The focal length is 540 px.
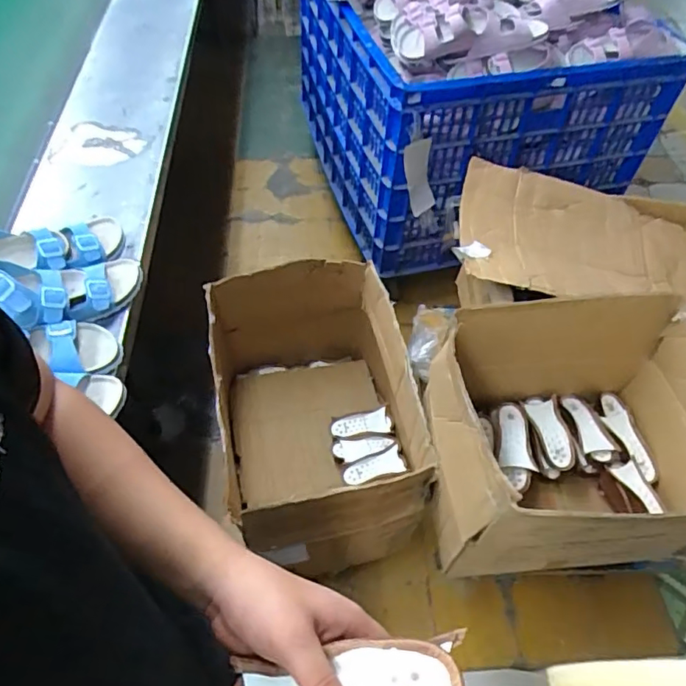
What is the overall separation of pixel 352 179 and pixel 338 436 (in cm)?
91.7

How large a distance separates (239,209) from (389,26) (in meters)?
1.10

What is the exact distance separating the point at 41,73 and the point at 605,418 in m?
1.64

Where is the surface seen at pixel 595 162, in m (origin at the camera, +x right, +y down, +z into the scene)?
(0.809, -0.580, 1.727)

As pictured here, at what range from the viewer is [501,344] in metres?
1.14

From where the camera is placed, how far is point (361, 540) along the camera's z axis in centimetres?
123.5

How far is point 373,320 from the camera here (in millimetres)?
1448

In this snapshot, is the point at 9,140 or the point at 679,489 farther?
the point at 9,140

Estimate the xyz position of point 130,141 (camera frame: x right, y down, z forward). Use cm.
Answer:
(-46.1, -43.7, 116.9)

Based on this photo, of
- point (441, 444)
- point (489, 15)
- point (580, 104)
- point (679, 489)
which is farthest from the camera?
point (580, 104)

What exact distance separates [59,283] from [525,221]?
1152 millimetres

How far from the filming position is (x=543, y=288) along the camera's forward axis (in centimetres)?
120.6

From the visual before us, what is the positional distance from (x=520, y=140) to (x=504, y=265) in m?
0.51

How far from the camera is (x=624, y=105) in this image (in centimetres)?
157.0

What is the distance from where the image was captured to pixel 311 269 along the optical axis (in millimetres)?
1403

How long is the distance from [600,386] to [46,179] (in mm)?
1327

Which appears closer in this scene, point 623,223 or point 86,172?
point 86,172

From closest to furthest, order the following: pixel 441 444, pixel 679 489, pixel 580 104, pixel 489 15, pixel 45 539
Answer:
pixel 45 539, pixel 441 444, pixel 679 489, pixel 489 15, pixel 580 104

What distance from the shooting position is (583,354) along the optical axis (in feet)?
3.82

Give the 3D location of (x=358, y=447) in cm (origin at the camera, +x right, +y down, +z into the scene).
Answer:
(4.5, 29.6, 153.1)

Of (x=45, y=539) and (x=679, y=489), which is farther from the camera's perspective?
(x=679, y=489)

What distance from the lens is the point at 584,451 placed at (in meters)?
1.21

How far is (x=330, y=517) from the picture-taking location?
111.2cm
